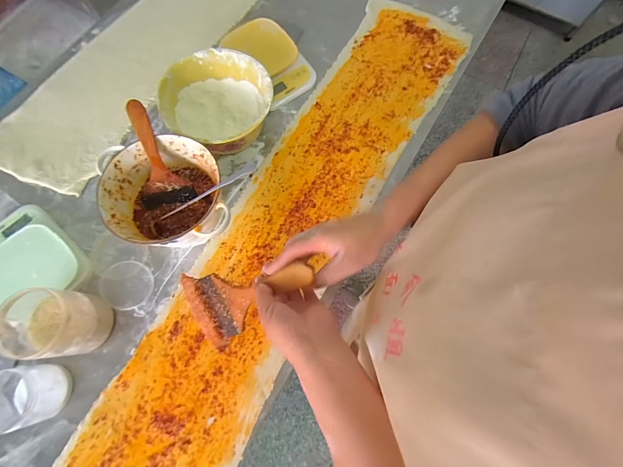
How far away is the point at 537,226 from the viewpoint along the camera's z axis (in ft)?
0.597

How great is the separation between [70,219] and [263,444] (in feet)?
3.321

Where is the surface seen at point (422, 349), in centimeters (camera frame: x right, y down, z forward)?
(7.5, 7.8, 21.1)

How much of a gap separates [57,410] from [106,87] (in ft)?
2.047

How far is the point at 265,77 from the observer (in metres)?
0.593

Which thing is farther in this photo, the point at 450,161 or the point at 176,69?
the point at 176,69

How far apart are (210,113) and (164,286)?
0.361 metres

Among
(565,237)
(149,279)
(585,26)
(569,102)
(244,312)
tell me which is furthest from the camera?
(585,26)

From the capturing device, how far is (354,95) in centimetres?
67.5

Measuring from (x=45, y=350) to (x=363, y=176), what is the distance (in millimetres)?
579

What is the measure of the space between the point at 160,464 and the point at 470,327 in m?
0.524

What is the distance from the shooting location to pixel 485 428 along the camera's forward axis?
0.154 m

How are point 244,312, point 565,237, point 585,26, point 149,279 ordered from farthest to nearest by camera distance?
point 585,26 > point 149,279 > point 244,312 > point 565,237

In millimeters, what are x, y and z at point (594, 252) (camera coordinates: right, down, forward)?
(129, 9, 143)

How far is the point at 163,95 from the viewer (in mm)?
584

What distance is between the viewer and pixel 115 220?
51.6 cm

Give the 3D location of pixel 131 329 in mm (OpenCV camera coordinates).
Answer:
(-312, 167, 543)

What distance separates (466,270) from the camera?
0.686 ft

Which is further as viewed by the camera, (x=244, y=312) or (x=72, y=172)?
(x=72, y=172)

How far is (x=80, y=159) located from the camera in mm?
626

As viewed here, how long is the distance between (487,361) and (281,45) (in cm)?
74.2

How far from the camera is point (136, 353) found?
52.0 cm

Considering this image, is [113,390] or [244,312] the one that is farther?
[113,390]
